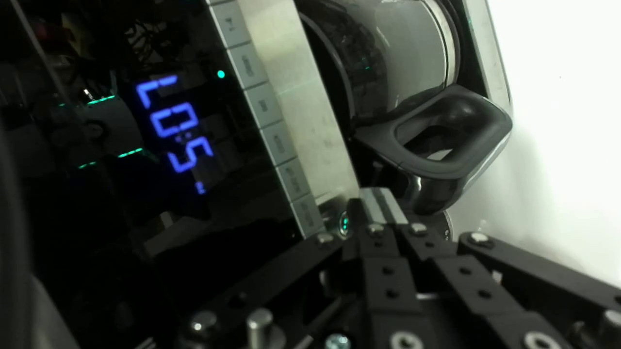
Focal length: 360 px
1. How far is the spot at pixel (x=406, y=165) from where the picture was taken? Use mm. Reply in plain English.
The spot at pixel (x=406, y=165) sits about 202 mm away.
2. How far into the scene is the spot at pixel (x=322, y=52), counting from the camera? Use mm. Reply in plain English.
Maybe 204 mm.
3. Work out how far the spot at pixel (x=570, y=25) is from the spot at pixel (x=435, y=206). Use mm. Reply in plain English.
About 193 mm.
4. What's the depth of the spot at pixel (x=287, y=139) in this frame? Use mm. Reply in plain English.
Roughly 150 mm.
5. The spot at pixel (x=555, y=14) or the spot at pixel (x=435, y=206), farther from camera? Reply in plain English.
It's the spot at pixel (x=555, y=14).
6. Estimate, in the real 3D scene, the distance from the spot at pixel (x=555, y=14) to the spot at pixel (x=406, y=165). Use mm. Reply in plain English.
I get 195 mm.
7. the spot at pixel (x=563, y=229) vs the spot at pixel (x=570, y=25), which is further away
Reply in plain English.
the spot at pixel (x=563, y=229)
